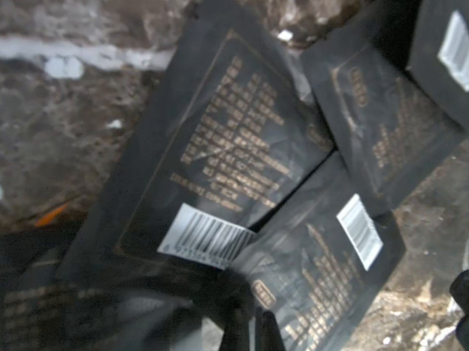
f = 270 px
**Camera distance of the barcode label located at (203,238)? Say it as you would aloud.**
Nine centimetres.

